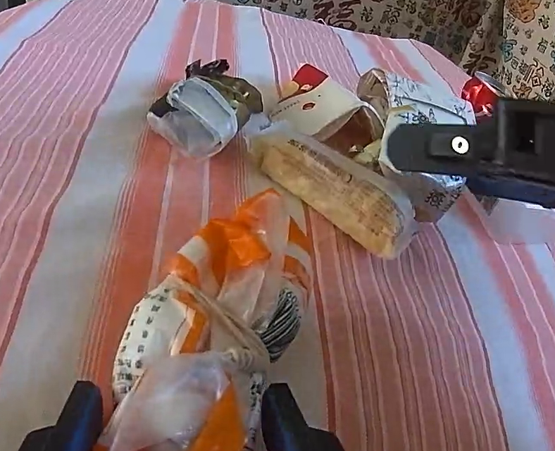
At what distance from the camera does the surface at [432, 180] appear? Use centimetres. approximately 18.7 centimetres
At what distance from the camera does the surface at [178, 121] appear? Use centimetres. approximately 19.8 centimetres
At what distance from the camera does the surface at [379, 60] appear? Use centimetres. approximately 40.9 centimetres
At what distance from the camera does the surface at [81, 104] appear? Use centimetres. approximately 22.6 centimetres
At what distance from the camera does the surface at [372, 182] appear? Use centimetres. approximately 18.9 centimetres
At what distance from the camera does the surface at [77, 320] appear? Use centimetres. approximately 13.2 centimetres
